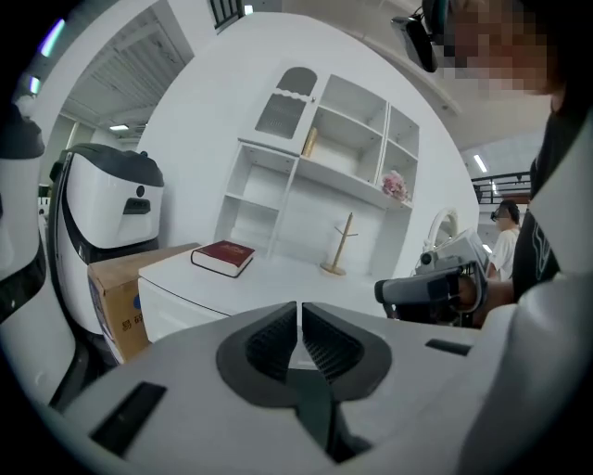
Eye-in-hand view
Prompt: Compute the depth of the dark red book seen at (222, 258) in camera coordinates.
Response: 39.1 cm

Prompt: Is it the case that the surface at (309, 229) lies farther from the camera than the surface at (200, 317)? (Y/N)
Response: Y

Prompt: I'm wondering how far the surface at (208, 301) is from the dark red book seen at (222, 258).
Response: 15.5 cm

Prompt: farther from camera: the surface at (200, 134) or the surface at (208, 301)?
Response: The surface at (200, 134)

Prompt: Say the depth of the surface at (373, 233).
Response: 92.4 cm

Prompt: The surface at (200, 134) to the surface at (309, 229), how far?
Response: 100.9 cm

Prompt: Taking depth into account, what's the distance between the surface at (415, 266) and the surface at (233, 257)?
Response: 139.7 cm

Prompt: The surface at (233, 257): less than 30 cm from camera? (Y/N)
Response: N

